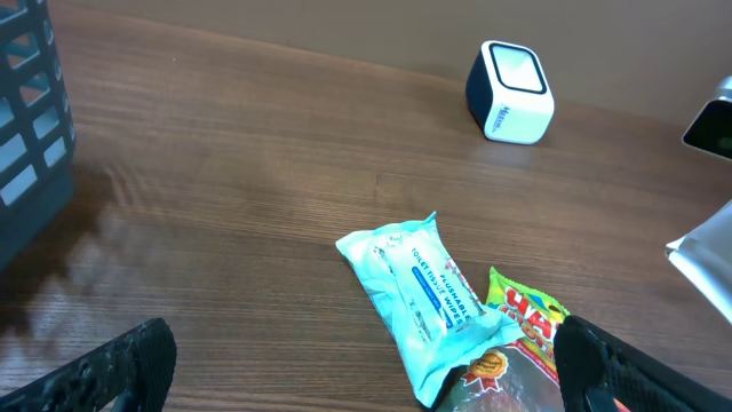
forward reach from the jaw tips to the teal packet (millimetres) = 95
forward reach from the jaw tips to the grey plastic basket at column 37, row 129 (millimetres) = 143
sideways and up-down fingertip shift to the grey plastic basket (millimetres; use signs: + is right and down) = -195, -18
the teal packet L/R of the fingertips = right
